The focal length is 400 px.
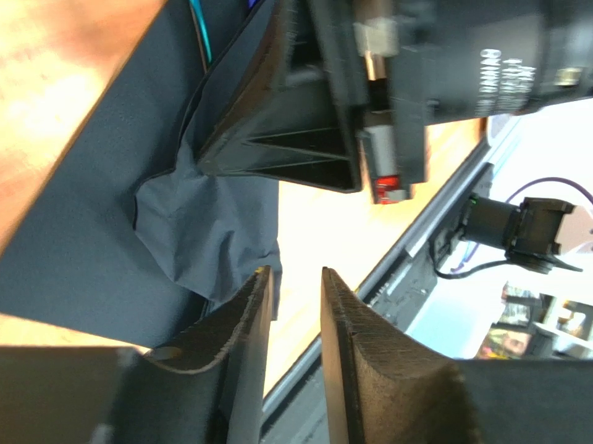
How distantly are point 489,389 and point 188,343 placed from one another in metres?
0.060

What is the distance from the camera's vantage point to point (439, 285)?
57.2 cm

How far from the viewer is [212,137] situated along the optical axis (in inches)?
7.20

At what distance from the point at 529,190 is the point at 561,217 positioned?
199mm

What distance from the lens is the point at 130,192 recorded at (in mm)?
181

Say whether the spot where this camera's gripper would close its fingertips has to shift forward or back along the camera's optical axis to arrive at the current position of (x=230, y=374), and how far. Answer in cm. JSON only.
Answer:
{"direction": "back", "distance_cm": 8.2}

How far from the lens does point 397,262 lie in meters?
0.448

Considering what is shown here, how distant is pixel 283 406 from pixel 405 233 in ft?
0.724

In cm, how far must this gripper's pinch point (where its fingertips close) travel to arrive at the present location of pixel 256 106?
6.5

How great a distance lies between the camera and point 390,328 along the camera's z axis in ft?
0.290

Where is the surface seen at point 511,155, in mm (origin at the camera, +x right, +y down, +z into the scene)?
(363, -112, 672)

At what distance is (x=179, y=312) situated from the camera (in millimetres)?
222

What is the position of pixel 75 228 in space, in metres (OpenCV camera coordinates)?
(-0.092, 0.003, 0.167)

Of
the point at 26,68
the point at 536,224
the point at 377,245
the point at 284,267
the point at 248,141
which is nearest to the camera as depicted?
the point at 26,68

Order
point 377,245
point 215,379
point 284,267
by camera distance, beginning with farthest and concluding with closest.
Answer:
1. point 377,245
2. point 284,267
3. point 215,379

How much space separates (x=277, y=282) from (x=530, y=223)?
0.350 meters

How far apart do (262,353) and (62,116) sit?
116 millimetres

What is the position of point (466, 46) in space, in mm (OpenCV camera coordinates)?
(49, -50, 114)

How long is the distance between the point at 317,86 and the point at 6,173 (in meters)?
0.115

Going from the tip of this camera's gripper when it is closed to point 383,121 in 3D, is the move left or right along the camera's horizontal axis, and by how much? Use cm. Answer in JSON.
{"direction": "right", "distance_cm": 2.9}

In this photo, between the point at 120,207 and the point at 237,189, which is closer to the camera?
the point at 120,207

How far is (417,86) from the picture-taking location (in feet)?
0.364

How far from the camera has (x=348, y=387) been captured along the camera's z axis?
0.077 m

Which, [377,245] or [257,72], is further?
[377,245]

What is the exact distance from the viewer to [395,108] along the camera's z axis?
0.389 ft

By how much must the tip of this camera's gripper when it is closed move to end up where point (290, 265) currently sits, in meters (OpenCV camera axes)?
(-0.004, 0.011, 0.141)

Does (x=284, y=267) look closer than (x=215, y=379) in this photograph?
No
